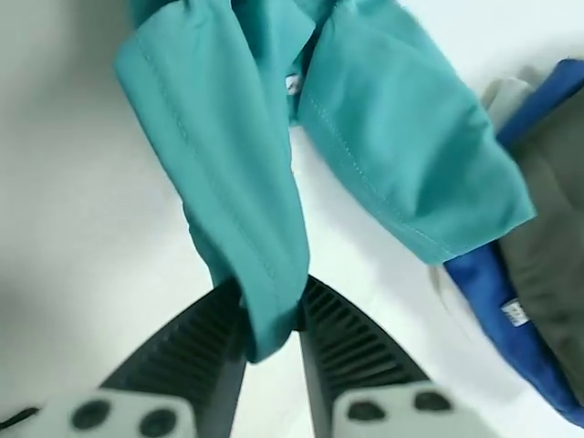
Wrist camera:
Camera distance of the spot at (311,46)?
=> 186 millimetres
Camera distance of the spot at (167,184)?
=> 197 millimetres
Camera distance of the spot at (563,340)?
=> 196 millimetres
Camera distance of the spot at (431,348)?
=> 240 millimetres
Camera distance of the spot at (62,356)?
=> 194 millimetres
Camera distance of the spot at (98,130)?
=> 188 millimetres
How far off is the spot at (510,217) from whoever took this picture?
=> 170 millimetres
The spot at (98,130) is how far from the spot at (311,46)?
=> 104 millimetres
